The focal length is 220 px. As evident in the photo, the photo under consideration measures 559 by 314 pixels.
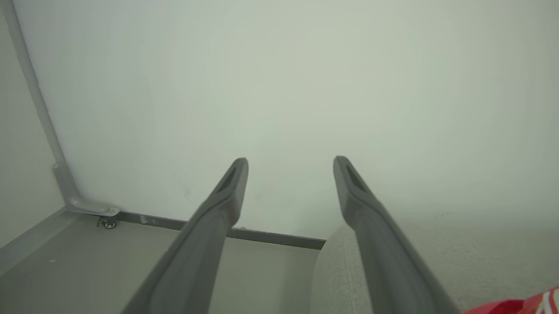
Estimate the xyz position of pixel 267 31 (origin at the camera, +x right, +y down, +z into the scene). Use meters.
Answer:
(-0.025, -0.305, 0.526)

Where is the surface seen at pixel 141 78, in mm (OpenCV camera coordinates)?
(-401, -227, 628)

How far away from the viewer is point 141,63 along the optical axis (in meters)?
0.61

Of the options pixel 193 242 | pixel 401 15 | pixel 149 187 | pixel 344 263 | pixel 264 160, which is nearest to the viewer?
pixel 193 242

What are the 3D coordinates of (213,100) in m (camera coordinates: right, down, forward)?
(-0.185, -0.158, 0.624)

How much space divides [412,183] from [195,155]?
2.233 feet

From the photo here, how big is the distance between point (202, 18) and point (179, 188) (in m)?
0.55

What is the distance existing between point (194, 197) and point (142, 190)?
0.21 metres

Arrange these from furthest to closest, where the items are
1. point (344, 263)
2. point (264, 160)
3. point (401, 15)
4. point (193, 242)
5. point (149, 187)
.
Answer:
point (149, 187) > point (264, 160) > point (401, 15) > point (344, 263) > point (193, 242)

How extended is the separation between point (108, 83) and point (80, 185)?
1.553 ft

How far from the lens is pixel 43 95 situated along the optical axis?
69.7 cm

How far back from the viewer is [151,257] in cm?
72.4

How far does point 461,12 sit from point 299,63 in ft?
1.21

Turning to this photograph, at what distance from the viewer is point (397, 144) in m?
0.60

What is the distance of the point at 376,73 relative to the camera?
1.738 ft

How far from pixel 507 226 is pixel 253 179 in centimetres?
83.5

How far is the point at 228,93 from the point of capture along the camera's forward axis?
0.61 meters

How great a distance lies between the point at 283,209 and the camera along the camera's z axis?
74.9 centimetres

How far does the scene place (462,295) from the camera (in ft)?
0.91

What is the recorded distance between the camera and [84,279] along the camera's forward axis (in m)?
0.64

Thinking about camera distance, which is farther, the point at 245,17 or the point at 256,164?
the point at 256,164

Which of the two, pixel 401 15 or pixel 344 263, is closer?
pixel 344 263

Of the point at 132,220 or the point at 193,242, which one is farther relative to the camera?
the point at 132,220
